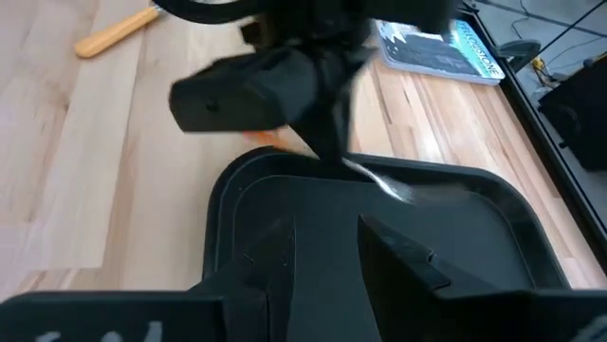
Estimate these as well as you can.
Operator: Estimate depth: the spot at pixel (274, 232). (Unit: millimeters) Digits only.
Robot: 88
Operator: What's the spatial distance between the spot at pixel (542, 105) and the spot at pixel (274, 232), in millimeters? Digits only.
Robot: 2635
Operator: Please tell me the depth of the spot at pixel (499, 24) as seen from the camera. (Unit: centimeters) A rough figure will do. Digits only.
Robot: 260
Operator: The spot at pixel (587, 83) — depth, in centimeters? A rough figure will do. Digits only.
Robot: 182
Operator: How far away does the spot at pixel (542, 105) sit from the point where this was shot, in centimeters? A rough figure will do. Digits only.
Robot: 209
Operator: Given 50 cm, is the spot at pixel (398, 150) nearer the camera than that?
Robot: Yep
